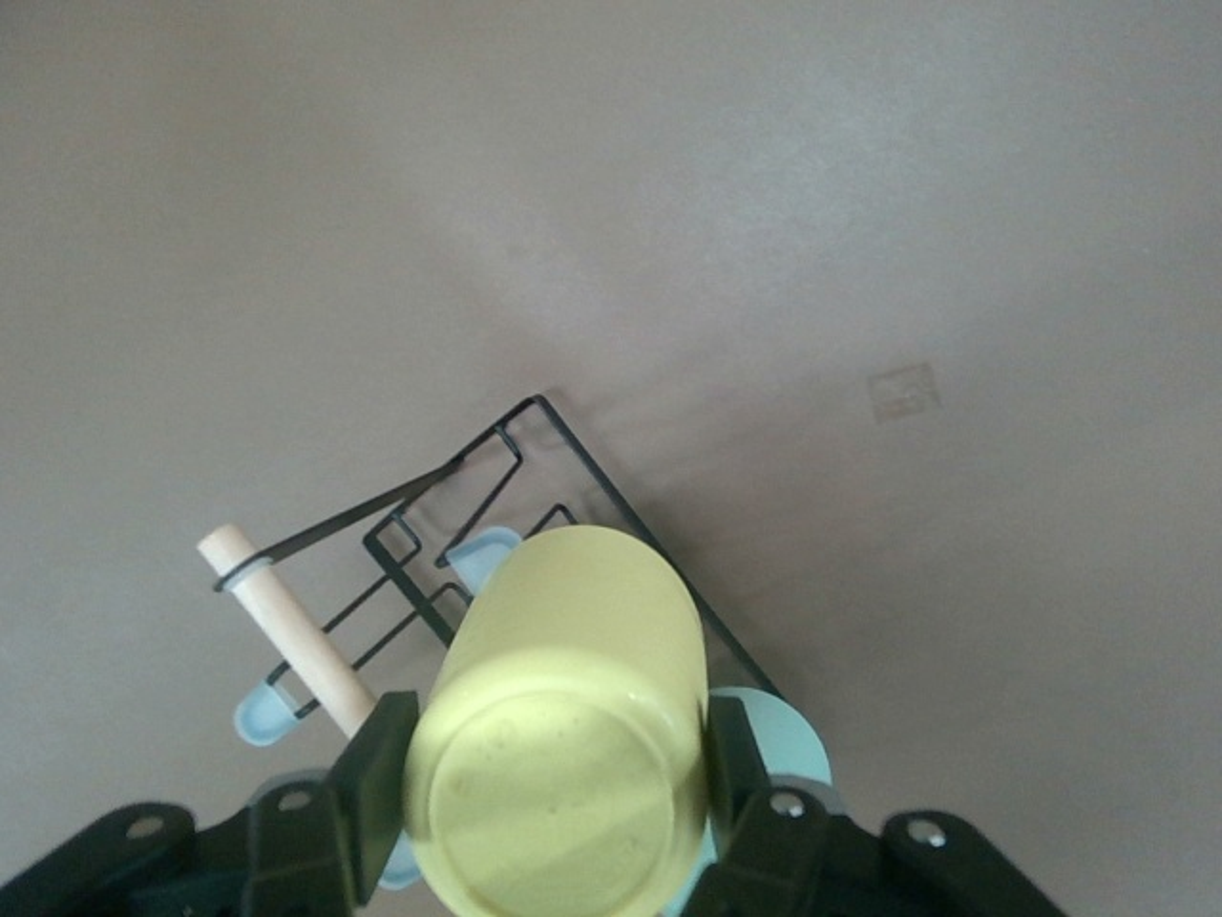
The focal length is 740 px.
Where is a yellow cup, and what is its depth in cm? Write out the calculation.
Pixel: (554, 788)
Edges: (421, 721), (703, 721)
Apparent size = 703 - 421 = 282 px
True size ≈ 5.2 cm
Distance from the camera = focal length × true size / apparent size = 740 × 5.2 / 282 = 13.6 cm
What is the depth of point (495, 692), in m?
0.131
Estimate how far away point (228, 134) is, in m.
0.382
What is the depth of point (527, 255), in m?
0.366
